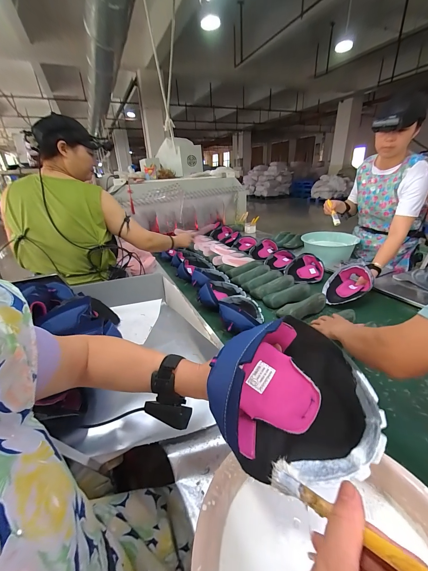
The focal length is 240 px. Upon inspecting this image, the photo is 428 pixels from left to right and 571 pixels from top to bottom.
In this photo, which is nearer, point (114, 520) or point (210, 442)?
point (114, 520)

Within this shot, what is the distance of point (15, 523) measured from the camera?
177mm

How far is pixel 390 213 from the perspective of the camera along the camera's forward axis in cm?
122.5

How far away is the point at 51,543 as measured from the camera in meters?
0.19

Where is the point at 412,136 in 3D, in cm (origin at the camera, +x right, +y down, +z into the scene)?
(87.9, -66.3, 107.1)

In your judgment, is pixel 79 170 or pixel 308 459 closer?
pixel 308 459

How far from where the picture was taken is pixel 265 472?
26.1 centimetres

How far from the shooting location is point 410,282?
1127mm

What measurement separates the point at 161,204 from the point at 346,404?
6.689 ft

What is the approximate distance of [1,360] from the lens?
221 millimetres

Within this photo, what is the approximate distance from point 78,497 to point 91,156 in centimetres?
113.6

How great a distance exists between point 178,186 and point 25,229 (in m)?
1.33

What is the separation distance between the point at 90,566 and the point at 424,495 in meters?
0.40

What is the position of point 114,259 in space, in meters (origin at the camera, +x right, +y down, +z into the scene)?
(-0.461, -0.122, 1.120)

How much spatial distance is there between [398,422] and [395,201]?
1064mm

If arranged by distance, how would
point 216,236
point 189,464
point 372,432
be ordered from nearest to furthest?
1. point 372,432
2. point 189,464
3. point 216,236

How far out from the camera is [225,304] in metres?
0.89

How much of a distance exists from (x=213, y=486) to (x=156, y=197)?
6.582ft

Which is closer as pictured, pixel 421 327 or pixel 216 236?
pixel 421 327

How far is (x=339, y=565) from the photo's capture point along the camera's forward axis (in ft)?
0.54

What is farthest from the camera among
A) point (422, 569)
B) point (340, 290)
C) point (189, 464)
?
point (340, 290)

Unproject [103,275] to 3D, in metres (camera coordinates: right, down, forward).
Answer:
(-0.494, -0.045, 1.079)

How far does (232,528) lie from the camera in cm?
32.6
